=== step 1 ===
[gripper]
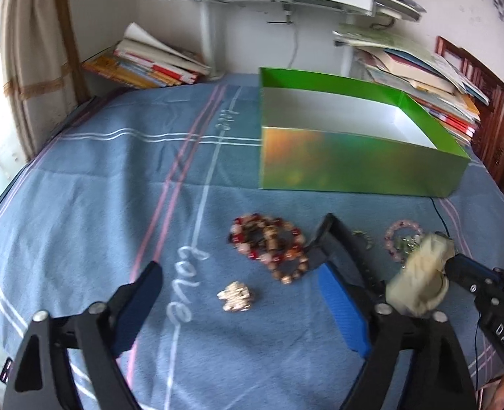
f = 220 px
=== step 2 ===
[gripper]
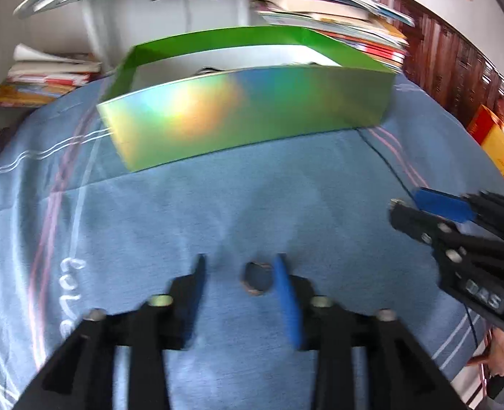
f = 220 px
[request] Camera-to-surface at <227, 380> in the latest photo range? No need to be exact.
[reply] approx. 0.09 meters
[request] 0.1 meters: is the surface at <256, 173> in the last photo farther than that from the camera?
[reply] yes
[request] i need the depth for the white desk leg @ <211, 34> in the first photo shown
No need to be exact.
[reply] approx. 0.41 meters
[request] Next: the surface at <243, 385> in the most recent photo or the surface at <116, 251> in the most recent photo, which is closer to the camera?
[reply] the surface at <243, 385> in the most recent photo
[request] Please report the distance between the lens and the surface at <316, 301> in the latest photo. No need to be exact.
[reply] approx. 0.08 meters
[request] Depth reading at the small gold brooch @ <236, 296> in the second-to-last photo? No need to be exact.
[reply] approx. 0.14 meters
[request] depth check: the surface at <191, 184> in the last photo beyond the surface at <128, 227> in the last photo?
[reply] yes
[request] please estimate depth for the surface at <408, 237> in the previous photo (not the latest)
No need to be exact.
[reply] approx. 0.19 meters
